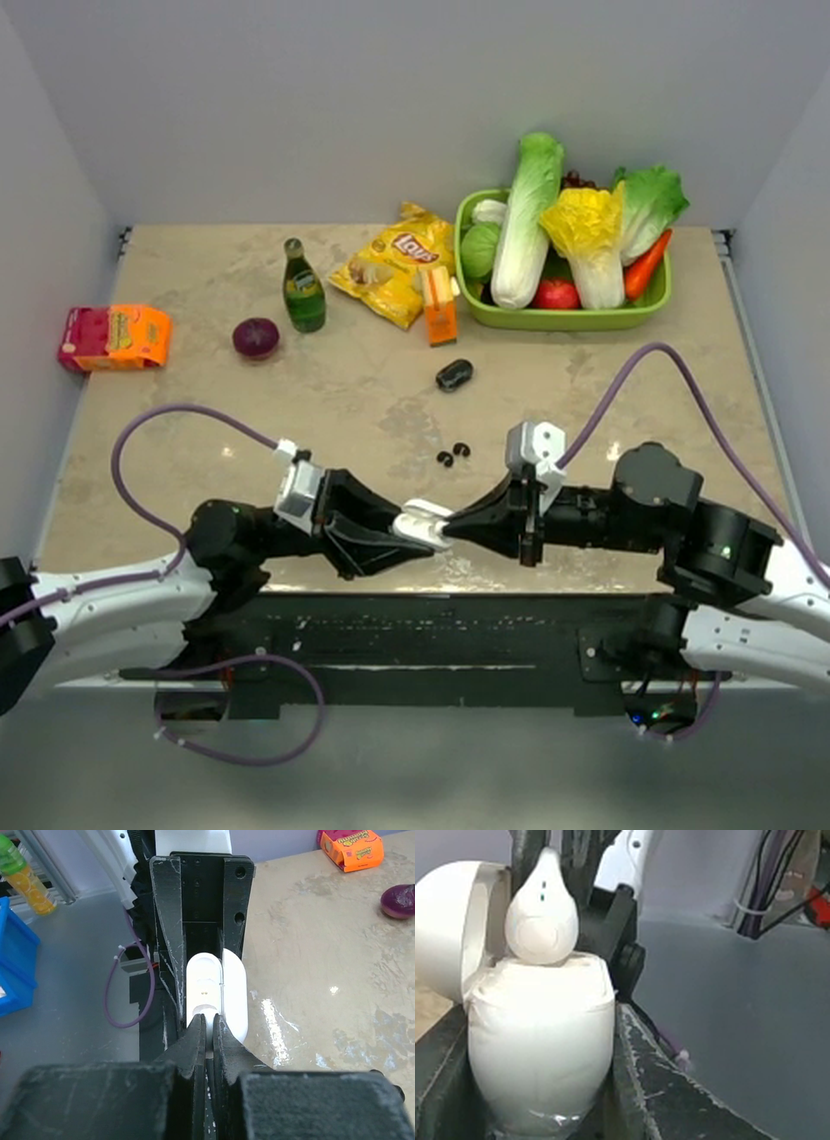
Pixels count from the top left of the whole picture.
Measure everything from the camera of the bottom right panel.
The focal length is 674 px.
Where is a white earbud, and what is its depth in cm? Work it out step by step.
Location: (541, 923)
Opposite edges: (508, 906), (576, 906)
Apparent span = 576 - 508 = 68 px
Real span ~ 1.4 cm
Depth = focal length * real span / apparent span = 674 * 1.4 / 68 = 13.9 cm
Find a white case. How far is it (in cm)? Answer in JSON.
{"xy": [536, 1049], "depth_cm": 10.1}
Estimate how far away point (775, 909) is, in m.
0.814
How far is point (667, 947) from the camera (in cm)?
72.9
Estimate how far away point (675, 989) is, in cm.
65.4
